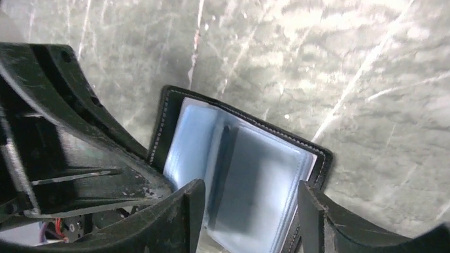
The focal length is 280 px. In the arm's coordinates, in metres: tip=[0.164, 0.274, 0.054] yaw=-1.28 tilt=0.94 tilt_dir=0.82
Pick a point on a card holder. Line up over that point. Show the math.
Card holder: at (214, 144)
Where the gripper would land: (290, 176)
Error right in the picture ≈ -0.041 m
Error up in the picture ≈ 0.021 m
Picture right, in the arm's axes = (cos(yaw), sin(yaw)) = (cos(-1.28), sin(-1.28)) = (0.287, -0.958)
Picture up, in the arm's axes = (-sin(yaw), cos(yaw)) = (0.958, 0.287)
Move = error right * picture right + error up * picture up = -0.041 * (0.287, -0.958) + 0.021 * (0.958, 0.287) = (0.008, 0.045) m
Target = tip + move = (0.164, 0.274) + (0.008, 0.045) = (0.172, 0.319) m
Distance to move = sqrt(0.008^2 + 0.045^2) = 0.046 m
Lined up before moving (within 0.02 m)? 0.046 >= 0.02, so no
